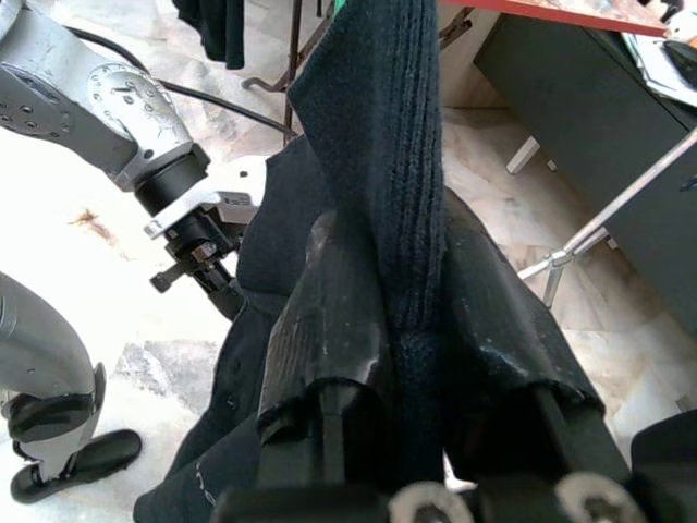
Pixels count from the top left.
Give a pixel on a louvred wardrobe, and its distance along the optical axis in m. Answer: I don't see a louvred wardrobe.
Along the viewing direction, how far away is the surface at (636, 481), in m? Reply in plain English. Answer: The surface at (636, 481) appears at a camera distance of 0.061 metres.
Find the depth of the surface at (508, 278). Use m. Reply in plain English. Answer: Measured from the camera, the surface at (508, 278) is 0.063 metres away.
